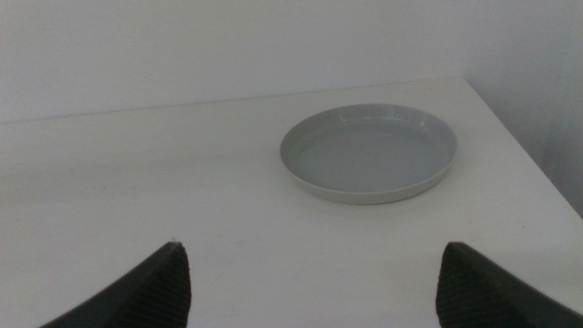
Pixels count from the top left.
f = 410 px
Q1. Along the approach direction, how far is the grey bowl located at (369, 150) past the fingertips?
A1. About 33.2 cm.

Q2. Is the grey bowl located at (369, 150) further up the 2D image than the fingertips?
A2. Yes.

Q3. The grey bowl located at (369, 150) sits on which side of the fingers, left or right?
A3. From what I can see, right.

